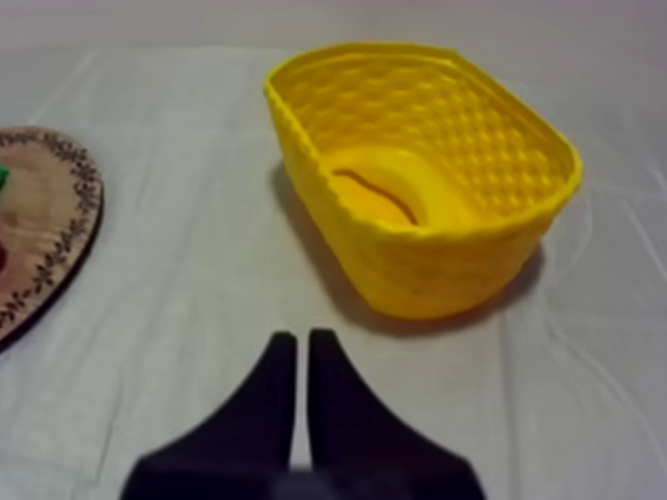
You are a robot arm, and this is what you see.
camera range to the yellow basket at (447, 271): 28 centimeters.
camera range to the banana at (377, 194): 42 centimeters.
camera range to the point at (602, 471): 27 centimeters.
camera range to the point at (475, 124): 40 centimeters.
